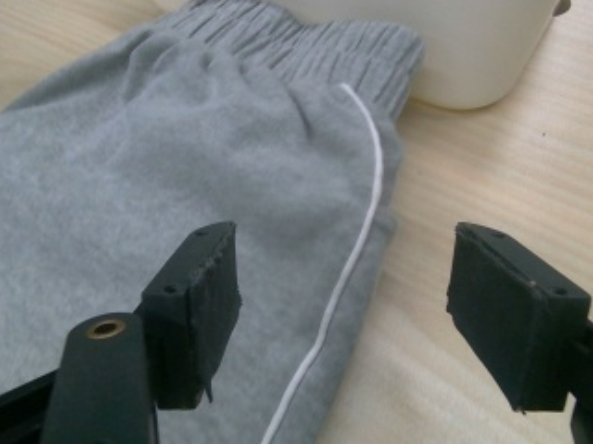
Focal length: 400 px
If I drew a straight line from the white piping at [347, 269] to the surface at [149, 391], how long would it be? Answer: 10.0 cm
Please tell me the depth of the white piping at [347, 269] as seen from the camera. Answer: 14.5 cm
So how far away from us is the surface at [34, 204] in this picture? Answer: 18.2 cm
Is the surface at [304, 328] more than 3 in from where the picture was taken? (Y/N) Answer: Y
